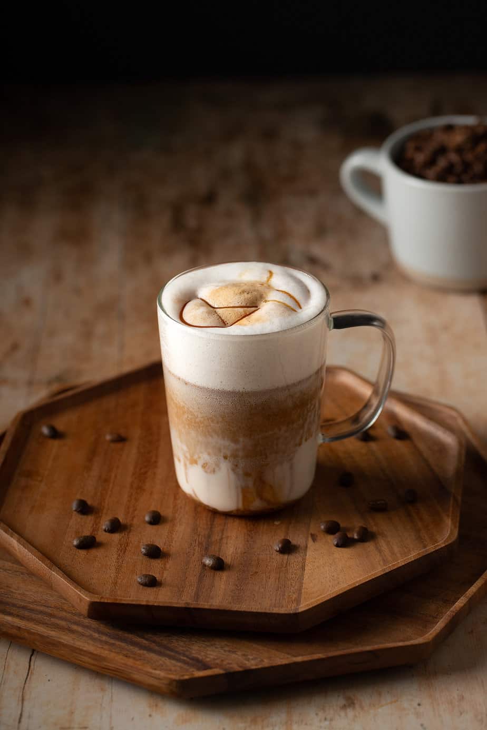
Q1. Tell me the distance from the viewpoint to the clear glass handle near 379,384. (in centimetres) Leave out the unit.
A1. 67.5

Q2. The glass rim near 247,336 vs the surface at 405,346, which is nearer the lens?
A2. glass rim near 247,336

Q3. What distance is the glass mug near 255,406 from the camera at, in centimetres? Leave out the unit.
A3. 61.2

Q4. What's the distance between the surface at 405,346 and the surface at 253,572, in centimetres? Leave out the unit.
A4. 32.7

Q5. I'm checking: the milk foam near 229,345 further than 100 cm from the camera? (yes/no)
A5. no

